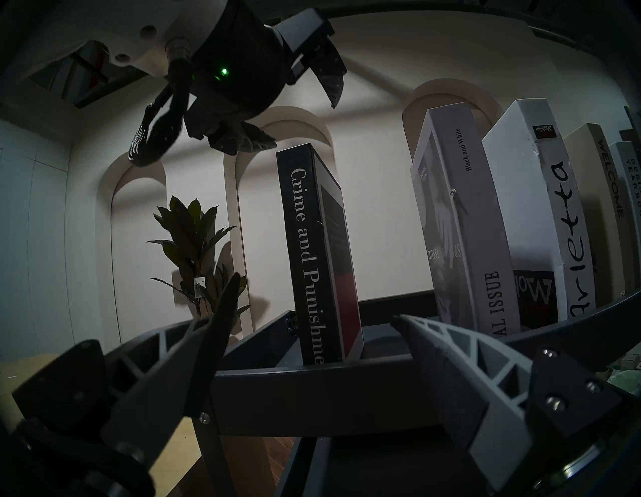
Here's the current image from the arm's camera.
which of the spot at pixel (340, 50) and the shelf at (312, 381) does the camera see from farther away the spot at pixel (340, 50)
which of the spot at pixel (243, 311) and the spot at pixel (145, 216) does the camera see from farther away the spot at pixel (145, 216)
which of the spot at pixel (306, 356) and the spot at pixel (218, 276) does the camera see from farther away the spot at pixel (218, 276)
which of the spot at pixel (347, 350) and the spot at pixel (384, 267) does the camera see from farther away the spot at pixel (384, 267)
